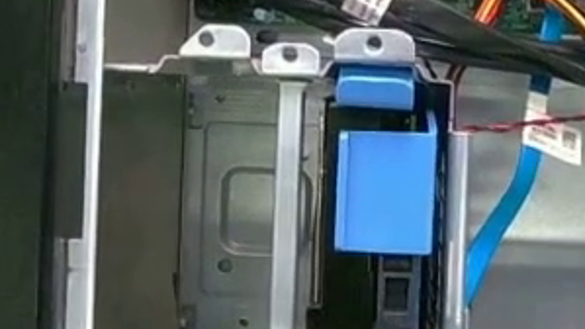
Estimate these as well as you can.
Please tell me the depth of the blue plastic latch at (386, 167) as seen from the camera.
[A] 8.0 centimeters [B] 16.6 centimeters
B

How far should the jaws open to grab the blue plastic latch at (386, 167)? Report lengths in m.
0.021 meters

